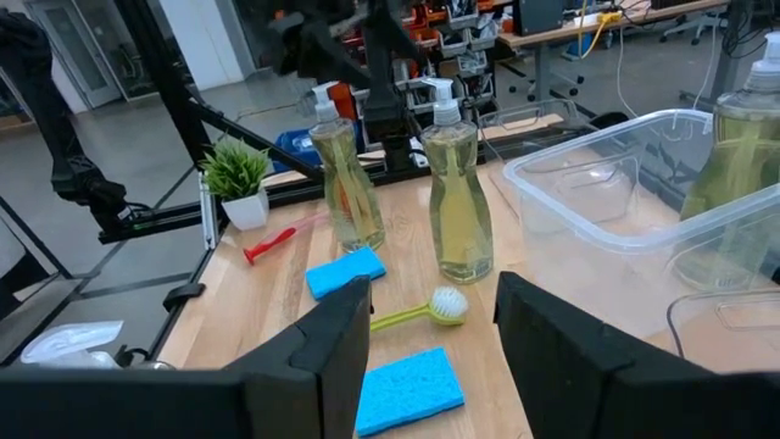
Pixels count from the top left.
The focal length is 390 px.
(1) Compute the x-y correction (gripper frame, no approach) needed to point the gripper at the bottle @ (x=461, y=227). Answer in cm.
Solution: Right: 7.1 cm, down: 11.5 cm.
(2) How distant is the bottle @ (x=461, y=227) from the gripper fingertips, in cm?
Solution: ~36.7 cm.
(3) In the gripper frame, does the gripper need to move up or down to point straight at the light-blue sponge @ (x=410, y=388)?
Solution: Down.
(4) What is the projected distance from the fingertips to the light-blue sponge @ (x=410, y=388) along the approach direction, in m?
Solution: ~0.201 m.
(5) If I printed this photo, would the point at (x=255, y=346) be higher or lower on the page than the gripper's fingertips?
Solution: Lower.
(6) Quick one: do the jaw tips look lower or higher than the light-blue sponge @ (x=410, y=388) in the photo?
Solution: Higher.
